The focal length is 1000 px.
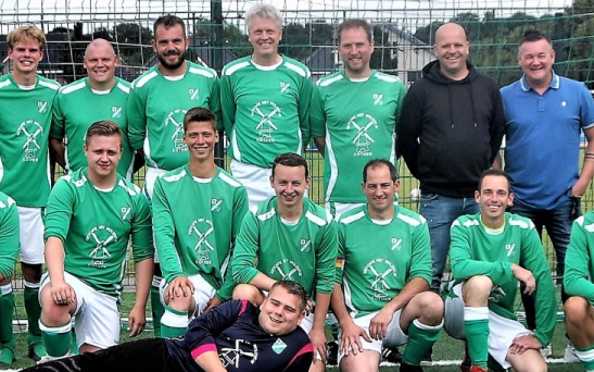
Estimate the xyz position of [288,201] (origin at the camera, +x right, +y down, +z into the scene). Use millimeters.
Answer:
(-42, 73, 4661)

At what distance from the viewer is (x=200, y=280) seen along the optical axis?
16.2 ft

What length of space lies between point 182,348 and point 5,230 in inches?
42.9

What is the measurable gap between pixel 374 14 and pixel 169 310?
2.76m

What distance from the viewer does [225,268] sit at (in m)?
5.00

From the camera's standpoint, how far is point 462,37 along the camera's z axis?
523 cm

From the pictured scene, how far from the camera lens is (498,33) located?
681 cm

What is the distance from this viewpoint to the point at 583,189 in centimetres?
537

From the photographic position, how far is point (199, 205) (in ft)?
16.1

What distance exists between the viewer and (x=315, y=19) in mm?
6529

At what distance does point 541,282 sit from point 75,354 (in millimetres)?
2316

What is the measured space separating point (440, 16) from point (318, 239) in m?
2.43

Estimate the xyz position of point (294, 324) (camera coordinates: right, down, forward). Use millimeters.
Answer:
(-11, 609, 4403)

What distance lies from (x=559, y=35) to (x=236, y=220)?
3061 mm

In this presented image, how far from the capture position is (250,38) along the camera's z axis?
5.31 metres

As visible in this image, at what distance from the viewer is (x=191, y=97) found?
5.29 meters

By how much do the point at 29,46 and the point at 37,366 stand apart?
186 centimetres

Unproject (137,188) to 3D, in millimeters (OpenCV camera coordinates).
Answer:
(-834, 14, 5185)
